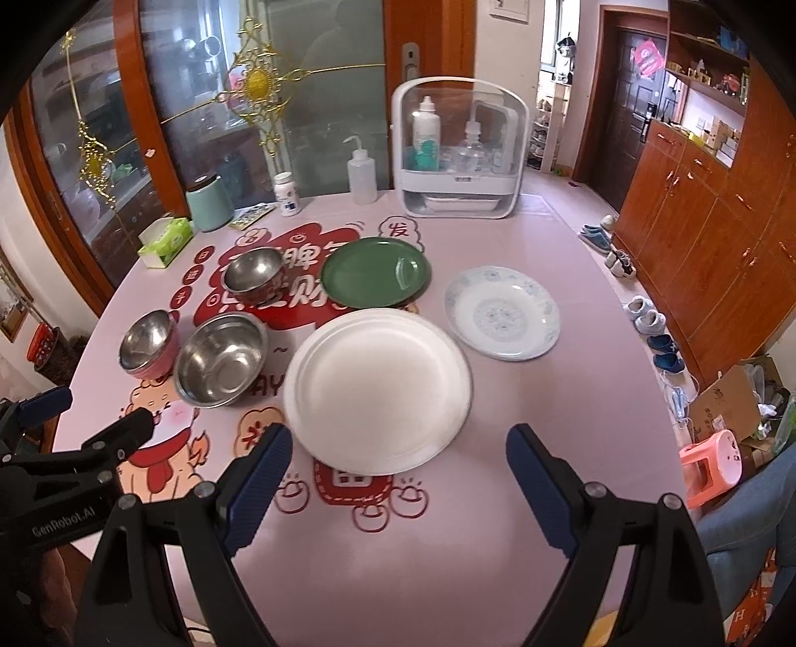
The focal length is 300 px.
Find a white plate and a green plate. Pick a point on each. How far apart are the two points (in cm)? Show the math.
White plate: pixel (377, 387), depth ≈ 37.7 cm
Green plate: pixel (371, 272), depth ≈ 49.5 cm
Gap in the image plane ≈ 17.2 cm
Depth gap = 49.5 - 37.7 = 11.8 cm
Straight-line distance = sqrt(gap in the image plane^2 + depth gap^2) = sqrt(17.2^2 + 11.8^2) = 20.9 cm
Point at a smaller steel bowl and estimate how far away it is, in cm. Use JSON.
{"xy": [252, 277], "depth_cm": 46.4}
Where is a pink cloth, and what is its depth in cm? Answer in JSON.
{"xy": [438, 556], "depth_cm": 25.6}
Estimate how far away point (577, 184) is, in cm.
244.9
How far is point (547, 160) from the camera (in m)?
2.475
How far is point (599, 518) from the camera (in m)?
0.062
